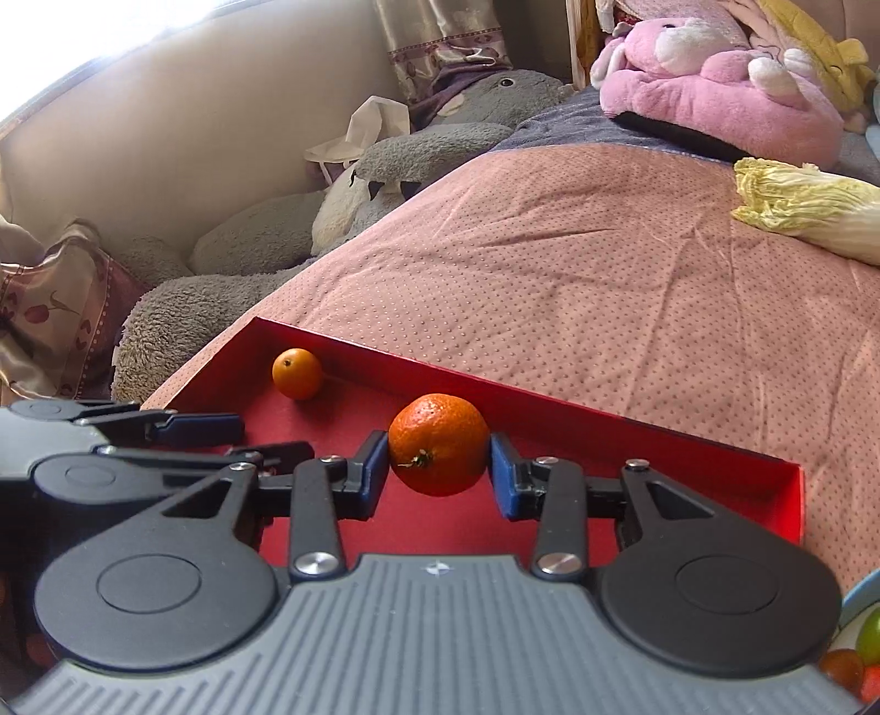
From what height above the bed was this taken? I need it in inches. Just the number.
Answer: 7.5
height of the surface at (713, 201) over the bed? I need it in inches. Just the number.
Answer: 0.0
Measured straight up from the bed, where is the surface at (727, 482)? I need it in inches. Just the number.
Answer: 0.6
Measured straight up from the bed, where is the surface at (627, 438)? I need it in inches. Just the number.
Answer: 1.0
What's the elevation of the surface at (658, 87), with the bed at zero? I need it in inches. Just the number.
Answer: 2.7
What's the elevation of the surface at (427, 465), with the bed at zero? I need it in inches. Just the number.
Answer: 2.9
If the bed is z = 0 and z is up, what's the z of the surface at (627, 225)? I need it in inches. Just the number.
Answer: 0.0
